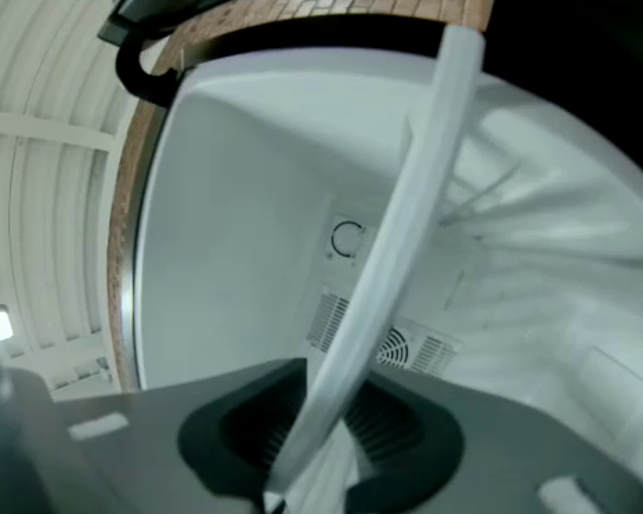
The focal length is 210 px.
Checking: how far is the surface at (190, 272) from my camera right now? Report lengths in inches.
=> 5.4 inches
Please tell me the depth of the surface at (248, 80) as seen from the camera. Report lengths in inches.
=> 2.8 inches
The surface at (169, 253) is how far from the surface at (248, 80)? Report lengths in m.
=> 0.100 meters
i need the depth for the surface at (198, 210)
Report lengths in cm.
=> 12.6 centimeters
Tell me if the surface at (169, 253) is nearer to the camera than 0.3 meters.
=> Yes
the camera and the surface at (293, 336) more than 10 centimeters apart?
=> Yes
